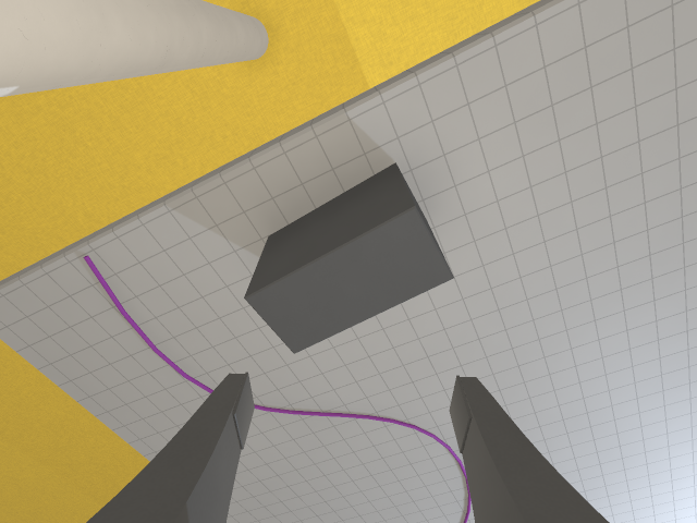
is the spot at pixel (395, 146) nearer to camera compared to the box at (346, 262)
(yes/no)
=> no
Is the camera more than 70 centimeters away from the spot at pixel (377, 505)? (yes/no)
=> no
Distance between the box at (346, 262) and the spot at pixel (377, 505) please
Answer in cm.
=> 33.9 centimeters
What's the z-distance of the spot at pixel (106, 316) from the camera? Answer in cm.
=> 27.1 centimeters
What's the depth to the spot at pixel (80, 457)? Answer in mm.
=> 1671 millimeters
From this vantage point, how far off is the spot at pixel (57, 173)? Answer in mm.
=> 1050 millimeters
